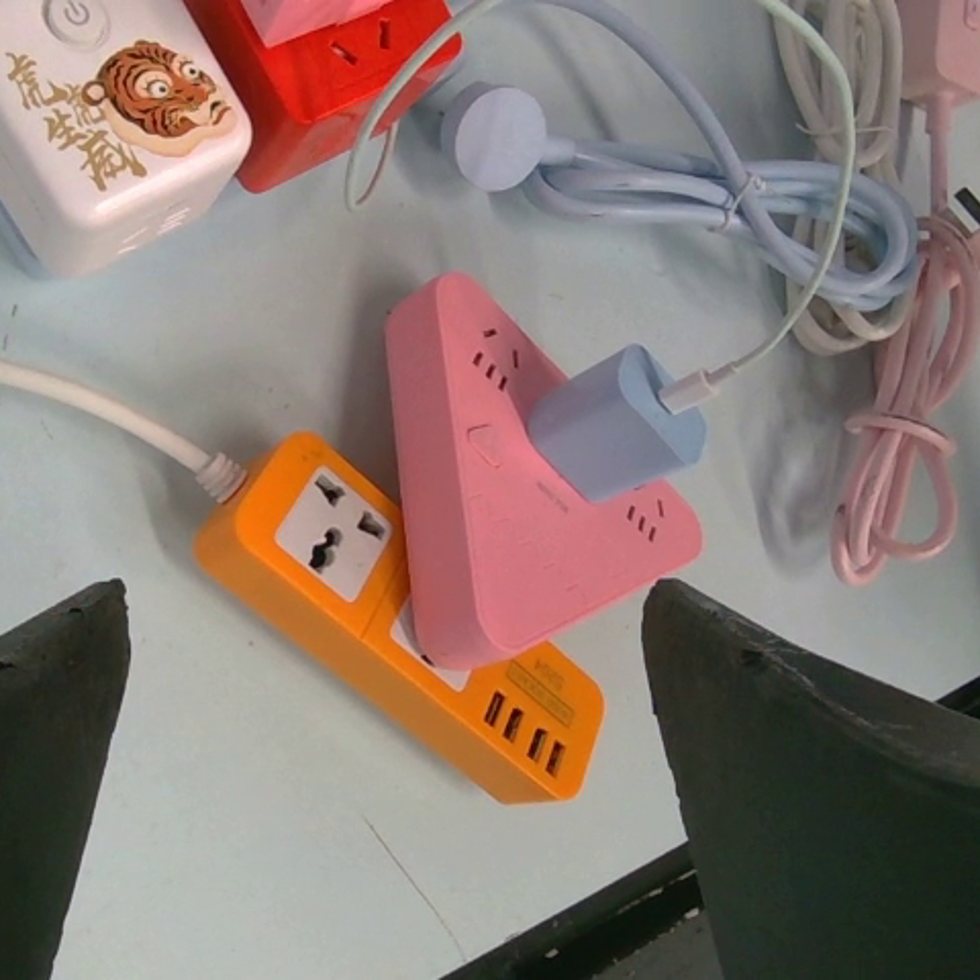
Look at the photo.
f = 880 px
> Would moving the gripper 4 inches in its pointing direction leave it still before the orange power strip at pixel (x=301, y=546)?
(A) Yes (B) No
(B) No
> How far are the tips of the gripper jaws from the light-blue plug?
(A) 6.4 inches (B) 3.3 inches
(A) 6.4 inches
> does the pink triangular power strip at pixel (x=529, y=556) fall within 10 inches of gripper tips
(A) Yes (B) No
(A) Yes
